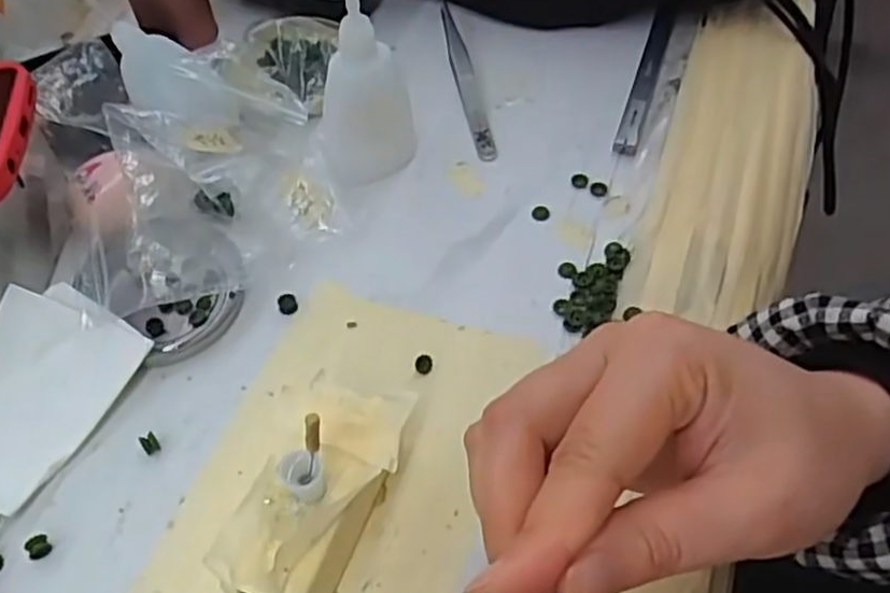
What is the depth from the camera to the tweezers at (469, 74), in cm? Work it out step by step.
Edges: (444, 3), (491, 161)
True size parallel to the image plane ≈ 9.2 cm
Size in the image = sqrt((491 - 444)^2 + (161 - 3)^2) = 165 px
Focal length ≈ 760 px
Depth = focal length * true size / size in the image = 760 * 9.2 / 165 = 42.4 cm
